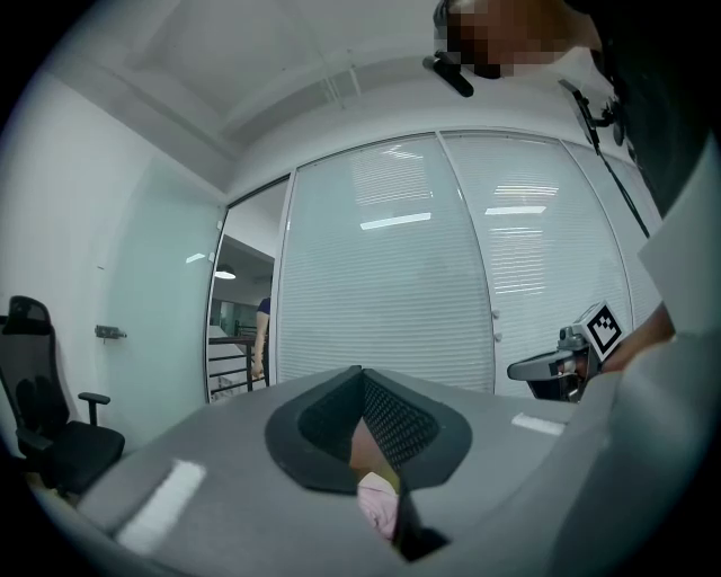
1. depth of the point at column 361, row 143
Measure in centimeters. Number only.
105.6
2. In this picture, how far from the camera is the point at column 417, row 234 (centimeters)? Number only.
82.8
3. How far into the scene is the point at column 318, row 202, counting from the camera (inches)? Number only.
41.8
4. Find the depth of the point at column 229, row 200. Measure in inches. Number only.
58.6
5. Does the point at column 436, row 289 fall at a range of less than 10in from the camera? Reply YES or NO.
NO
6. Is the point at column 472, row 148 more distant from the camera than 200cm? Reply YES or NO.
NO
